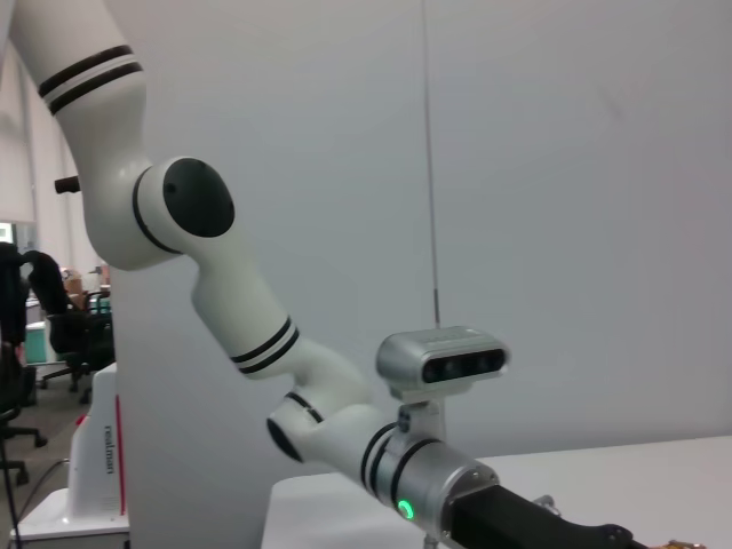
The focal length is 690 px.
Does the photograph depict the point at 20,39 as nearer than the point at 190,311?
Yes

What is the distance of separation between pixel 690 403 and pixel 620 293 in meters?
0.173

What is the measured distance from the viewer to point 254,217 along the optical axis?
811 mm

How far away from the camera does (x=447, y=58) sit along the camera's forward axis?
81.9cm

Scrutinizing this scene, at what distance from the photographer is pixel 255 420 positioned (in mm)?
821

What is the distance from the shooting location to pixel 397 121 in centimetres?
81.8

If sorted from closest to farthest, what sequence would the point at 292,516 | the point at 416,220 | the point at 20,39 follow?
1. the point at 20,39
2. the point at 292,516
3. the point at 416,220

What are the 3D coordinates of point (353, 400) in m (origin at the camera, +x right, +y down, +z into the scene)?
(-0.016, 0.102, 0.564)

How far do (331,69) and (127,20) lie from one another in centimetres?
22.7

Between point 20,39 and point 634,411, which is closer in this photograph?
point 20,39

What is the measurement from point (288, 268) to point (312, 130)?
0.535 feet

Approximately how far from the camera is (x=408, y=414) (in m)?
0.483

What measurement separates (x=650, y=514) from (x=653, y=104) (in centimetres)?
48.5

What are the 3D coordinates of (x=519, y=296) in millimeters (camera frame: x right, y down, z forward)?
(182, 26, 861)

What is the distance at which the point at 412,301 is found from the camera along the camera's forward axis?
33.19 inches

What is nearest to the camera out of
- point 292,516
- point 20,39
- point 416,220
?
point 20,39

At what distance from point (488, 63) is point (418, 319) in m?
0.318

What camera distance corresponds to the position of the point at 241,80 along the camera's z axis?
790 millimetres

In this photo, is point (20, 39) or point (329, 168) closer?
point (20, 39)

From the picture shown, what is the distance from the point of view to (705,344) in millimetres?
893

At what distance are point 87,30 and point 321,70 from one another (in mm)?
389

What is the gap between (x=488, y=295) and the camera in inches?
33.69

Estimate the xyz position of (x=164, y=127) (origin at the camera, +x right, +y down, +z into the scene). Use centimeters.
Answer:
(-23.7, -16.8, 78.8)
